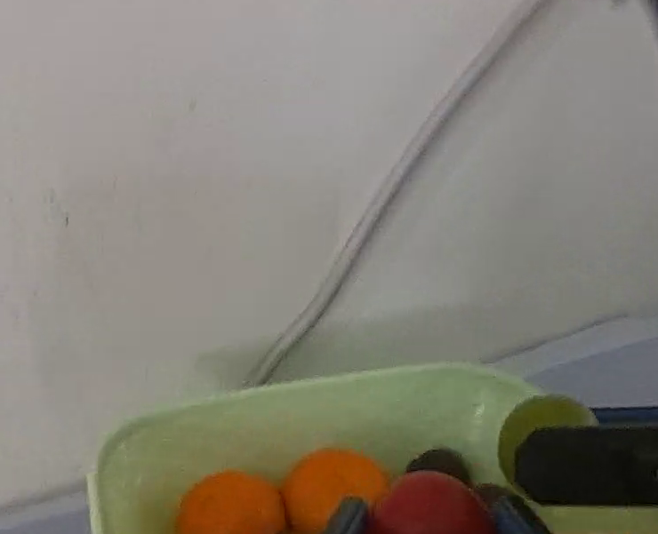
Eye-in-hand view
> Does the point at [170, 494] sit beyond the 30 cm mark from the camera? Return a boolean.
False
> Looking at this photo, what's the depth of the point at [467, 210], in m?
Around 0.30 m.
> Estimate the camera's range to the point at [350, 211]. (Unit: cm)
Around 27 cm.
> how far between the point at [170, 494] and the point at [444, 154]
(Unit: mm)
Around 177 mm.
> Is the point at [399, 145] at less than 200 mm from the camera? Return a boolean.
False
